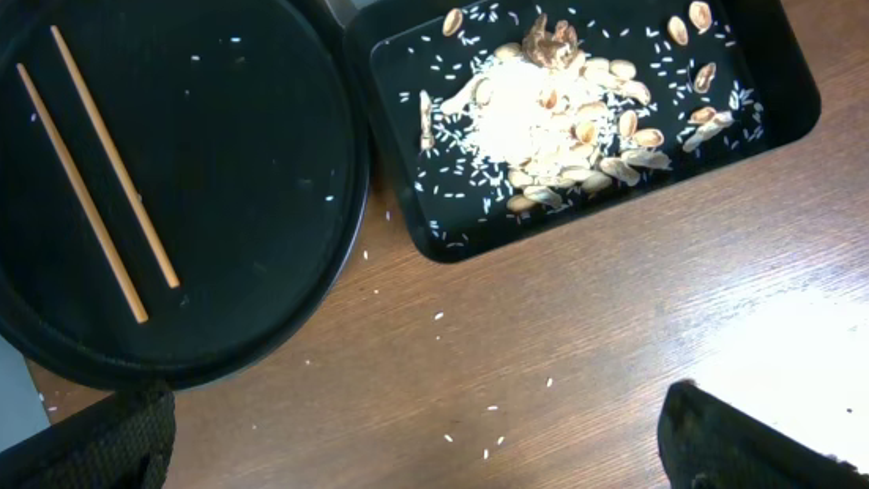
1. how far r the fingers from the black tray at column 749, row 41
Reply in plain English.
The gap is 14.8 inches.
